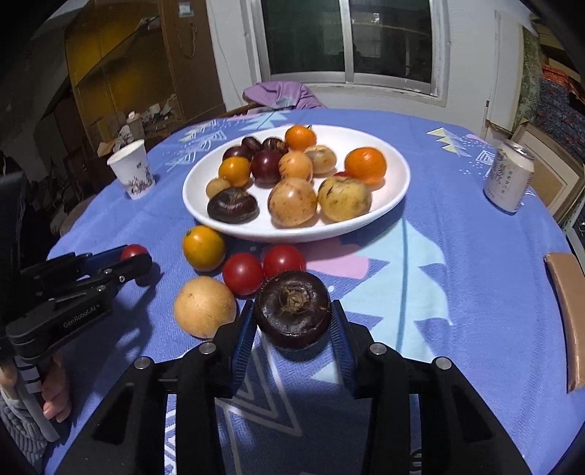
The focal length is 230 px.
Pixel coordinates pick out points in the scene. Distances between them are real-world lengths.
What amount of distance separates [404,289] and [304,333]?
3.80 inches

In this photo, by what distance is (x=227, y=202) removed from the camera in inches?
7.76

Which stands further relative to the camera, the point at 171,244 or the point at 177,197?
the point at 177,197

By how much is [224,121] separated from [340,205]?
52.3 centimetres

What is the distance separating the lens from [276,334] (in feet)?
0.34

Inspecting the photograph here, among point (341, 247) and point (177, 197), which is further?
point (177, 197)

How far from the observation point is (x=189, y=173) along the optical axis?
242 mm

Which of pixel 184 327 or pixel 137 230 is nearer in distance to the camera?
pixel 184 327

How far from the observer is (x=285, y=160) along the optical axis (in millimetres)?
219

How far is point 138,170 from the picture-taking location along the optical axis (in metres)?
0.28

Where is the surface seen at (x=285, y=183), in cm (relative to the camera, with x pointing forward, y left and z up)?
(17.9, 0.7, 5.3)

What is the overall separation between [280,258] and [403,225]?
127mm

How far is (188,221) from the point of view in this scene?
23.8 centimetres

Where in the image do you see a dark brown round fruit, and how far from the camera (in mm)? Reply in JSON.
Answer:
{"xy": [293, 314], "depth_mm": 108}

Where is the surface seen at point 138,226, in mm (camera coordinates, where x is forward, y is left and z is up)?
(248, 207, 31)

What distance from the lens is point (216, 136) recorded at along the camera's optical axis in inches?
17.66

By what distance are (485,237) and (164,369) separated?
0.936 feet

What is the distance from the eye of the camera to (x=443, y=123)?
1.379ft
